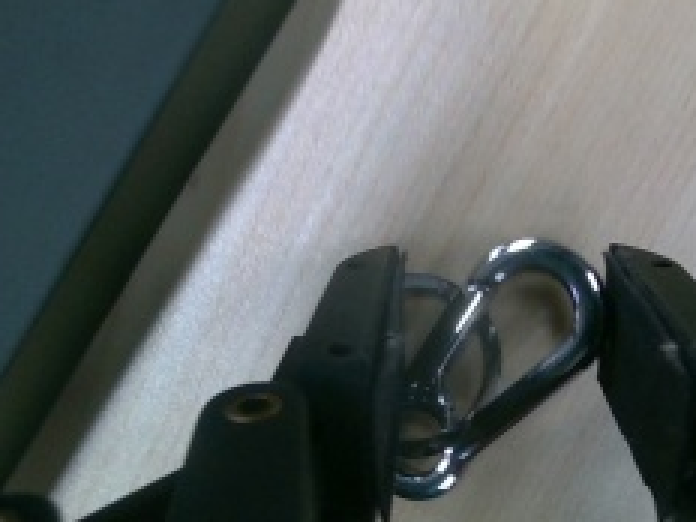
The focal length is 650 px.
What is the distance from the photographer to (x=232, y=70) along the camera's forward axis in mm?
101

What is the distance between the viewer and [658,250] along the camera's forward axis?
11.0cm

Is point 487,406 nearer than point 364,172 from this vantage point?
Yes

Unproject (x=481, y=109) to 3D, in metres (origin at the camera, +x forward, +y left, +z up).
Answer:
(0.110, -0.023, 0.026)

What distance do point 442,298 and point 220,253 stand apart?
38 mm

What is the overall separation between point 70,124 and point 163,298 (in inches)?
1.22

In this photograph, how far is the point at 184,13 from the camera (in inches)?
4.29

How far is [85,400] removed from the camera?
113 mm

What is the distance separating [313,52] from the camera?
11.0cm

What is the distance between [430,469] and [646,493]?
51 millimetres

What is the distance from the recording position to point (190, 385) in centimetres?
11.3

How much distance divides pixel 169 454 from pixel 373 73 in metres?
0.072

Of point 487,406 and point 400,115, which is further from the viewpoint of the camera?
point 400,115

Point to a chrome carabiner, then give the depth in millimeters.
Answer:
(511, 334), 107 millimeters

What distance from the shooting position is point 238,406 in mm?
70

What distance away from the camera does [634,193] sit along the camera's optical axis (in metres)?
0.110

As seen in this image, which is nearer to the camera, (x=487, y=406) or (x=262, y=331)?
(x=487, y=406)

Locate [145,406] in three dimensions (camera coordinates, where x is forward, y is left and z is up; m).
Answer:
(0.113, 0.033, -0.024)
